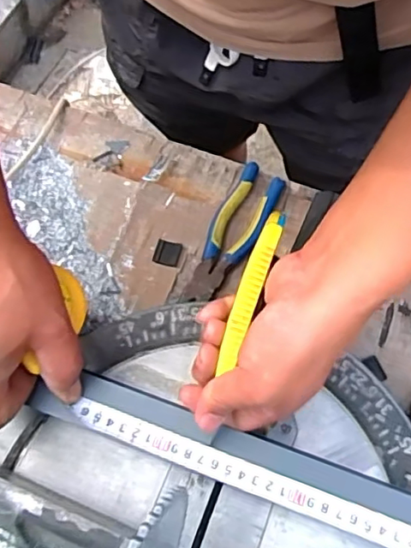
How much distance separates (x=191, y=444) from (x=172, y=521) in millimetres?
59

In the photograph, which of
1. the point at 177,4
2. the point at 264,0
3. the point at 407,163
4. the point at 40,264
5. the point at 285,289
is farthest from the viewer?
the point at 177,4

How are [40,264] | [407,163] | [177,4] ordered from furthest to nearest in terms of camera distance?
1. [177,4]
2. [40,264]
3. [407,163]

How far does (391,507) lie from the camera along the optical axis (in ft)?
1.32

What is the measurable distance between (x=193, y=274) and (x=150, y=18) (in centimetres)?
26.4

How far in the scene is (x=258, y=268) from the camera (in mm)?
399

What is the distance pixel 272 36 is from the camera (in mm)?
501

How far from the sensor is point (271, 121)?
2.141ft

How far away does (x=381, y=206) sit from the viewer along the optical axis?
1.046 ft

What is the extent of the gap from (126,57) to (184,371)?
1.287ft

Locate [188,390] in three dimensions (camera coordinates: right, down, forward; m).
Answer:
(-0.011, 0.083, 0.419)

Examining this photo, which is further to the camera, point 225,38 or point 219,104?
point 219,104

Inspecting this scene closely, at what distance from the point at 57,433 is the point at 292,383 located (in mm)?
206

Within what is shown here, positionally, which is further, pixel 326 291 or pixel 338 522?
pixel 338 522

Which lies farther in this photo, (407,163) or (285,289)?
(285,289)

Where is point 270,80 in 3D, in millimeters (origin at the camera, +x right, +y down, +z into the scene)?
(67, -202, 563)

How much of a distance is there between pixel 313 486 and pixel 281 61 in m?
0.39

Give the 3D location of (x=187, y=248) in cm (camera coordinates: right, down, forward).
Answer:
(-1.8, -2.7, 58.5)

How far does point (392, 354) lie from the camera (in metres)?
0.53

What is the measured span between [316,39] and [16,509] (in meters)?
0.43

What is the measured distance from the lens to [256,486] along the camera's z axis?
1.319 feet

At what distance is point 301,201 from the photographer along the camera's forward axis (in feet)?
1.96

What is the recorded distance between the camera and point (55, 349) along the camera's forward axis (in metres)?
0.39
